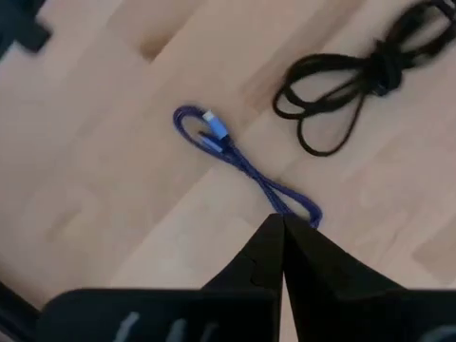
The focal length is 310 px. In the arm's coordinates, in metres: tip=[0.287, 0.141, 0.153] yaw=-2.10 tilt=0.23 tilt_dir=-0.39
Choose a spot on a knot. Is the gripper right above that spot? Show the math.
Knot: at (385, 67)
Going straight down, the gripper lands at: (268, 170)
Gap right in the image ≈ 0.085 m
Gap up in the image ≈ 0.080 m
Image right, in the arm's axes = (cos(yaw), sin(yaw)) = (cos(-2.10), sin(-2.10)) = (-0.505, -0.863)
Image up, in the arm's axes = (-sin(yaw), cos(yaw)) = (0.863, -0.505)
Move = gap right * image right + gap up * image up = 0.085 * (-0.505, -0.863) + 0.080 * (0.863, -0.505) = (0.026, -0.114) m
Target = tip + move = (0.287, 0.141) + (0.026, -0.114) = (0.313, 0.027) m
Distance to move = sqrt(0.026^2 + (-0.114)^2) = 0.117 m
Lined up (within 0.02 m)? 0.117 >= 0.02, so no
